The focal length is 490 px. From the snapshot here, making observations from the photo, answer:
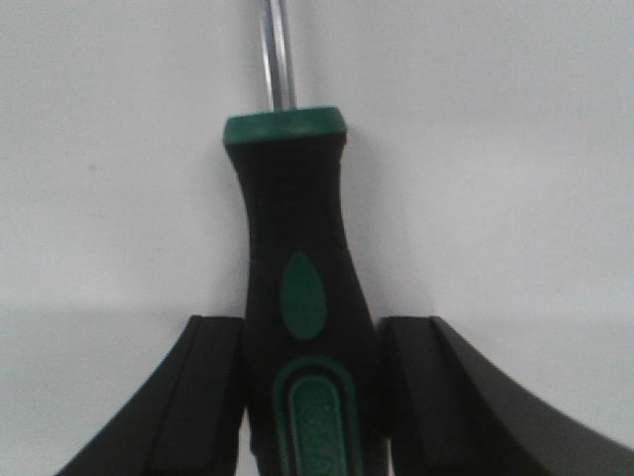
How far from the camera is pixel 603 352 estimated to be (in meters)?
0.125

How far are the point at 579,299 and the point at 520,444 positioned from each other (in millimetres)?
71

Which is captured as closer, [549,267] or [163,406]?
[163,406]

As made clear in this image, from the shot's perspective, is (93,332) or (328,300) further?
(93,332)

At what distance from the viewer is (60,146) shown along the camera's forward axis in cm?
11.9

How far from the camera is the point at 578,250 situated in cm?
11.9

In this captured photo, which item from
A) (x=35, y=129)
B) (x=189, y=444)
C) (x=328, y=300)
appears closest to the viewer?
(x=189, y=444)

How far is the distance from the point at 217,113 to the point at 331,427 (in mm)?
73

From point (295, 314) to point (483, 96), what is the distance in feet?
0.210

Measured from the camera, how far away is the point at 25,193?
123mm

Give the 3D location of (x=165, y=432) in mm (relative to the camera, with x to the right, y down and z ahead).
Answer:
(-23, 32, 75)

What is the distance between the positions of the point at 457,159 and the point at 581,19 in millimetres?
39

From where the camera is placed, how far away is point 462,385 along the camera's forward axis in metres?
0.086

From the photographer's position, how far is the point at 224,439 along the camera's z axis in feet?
0.271

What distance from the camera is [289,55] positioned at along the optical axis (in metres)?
0.109

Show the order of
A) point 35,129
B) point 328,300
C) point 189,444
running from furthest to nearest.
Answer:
point 35,129 → point 328,300 → point 189,444

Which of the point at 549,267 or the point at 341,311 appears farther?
the point at 549,267

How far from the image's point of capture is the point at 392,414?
0.097 meters

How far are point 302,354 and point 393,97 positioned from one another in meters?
0.060

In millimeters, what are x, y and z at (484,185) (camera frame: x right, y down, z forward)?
(40, -8, 116)

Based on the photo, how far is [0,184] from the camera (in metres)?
0.123

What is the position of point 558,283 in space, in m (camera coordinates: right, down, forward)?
(0.059, 0.015, 0.121)

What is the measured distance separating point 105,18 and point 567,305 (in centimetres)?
12.9
